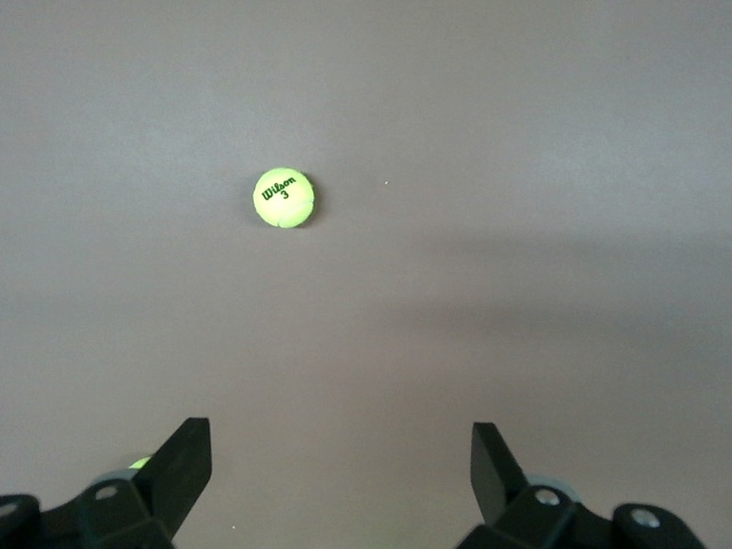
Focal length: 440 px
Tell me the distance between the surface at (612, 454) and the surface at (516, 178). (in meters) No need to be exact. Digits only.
0.41

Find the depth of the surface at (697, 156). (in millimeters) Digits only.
547

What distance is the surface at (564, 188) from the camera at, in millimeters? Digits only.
552

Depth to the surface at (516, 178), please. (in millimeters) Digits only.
549

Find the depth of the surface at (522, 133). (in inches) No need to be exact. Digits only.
21

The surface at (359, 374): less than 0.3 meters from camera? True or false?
false

